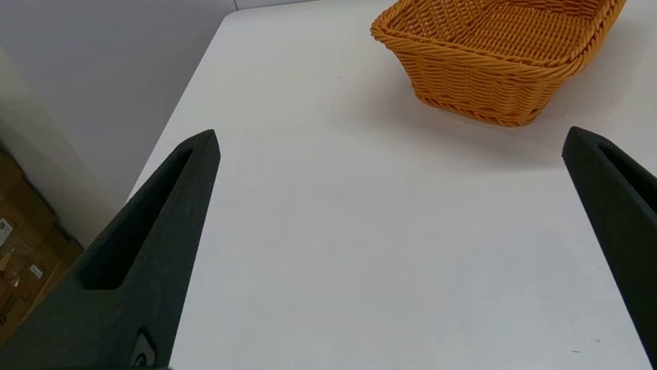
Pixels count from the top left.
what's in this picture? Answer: a woven orange-brown basket sits on a white table, with two dark gripper fingers at the sides and some cardboard boxes off to the left.
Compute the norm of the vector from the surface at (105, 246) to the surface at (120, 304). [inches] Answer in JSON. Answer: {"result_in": 0.6}
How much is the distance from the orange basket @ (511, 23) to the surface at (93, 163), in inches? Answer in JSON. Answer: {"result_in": 31.2}
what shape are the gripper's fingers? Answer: they're long and tapered, narrowing towards the tips.
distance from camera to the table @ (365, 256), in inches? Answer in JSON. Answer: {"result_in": 14.0}
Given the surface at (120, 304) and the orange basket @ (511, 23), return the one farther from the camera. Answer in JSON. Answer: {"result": "orange basket @ (511, 23)"}
